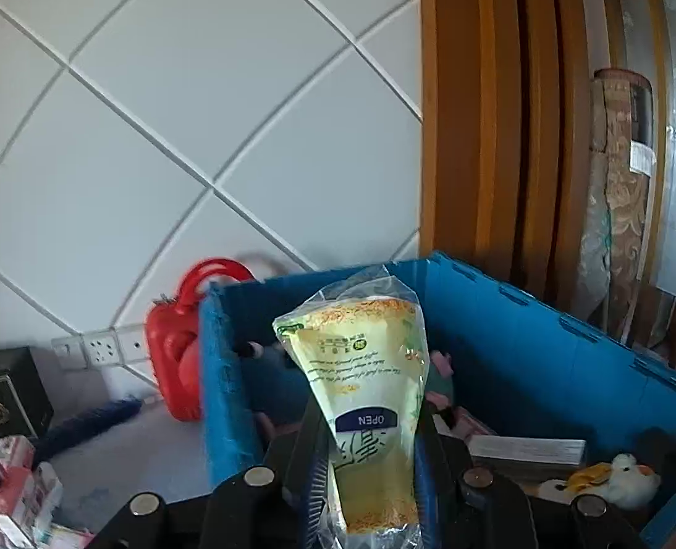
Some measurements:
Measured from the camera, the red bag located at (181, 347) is 0.616 m away.
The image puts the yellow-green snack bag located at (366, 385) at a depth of 0.097 m.
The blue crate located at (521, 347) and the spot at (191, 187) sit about 0.636 m from each other.
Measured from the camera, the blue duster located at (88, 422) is 0.625 m away.
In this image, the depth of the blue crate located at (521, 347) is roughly 0.459 m.
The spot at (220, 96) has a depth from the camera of 0.654 m.
